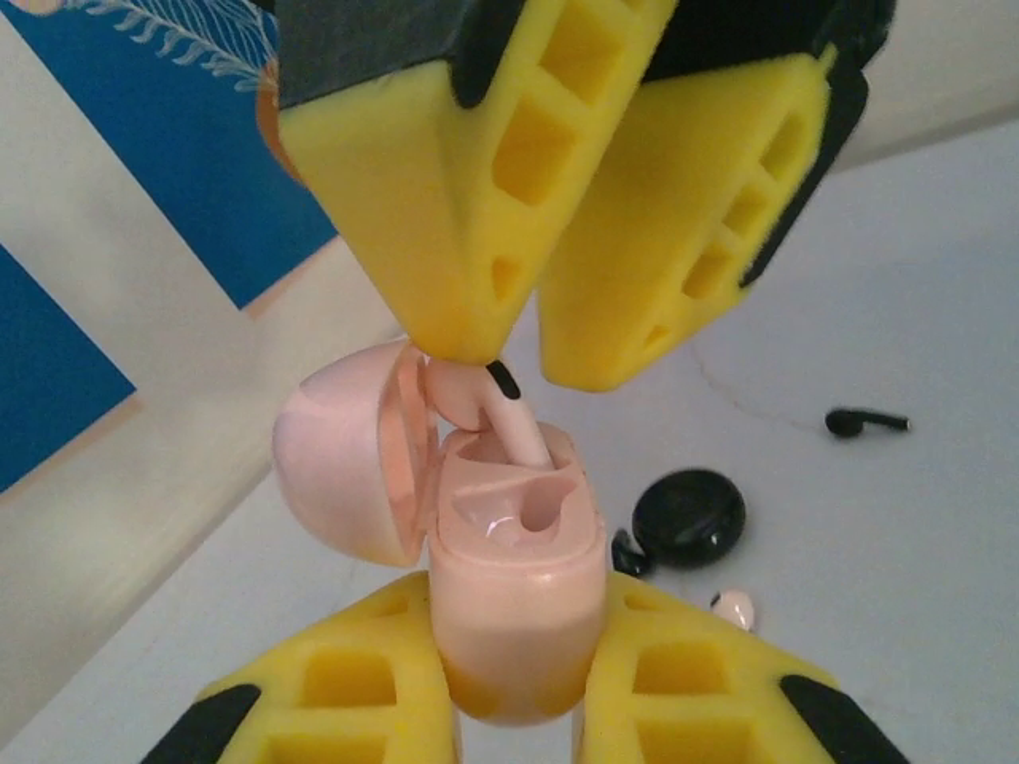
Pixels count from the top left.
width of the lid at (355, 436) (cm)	2.2
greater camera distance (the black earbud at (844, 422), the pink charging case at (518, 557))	black earbud
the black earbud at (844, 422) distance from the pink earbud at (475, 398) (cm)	24.7
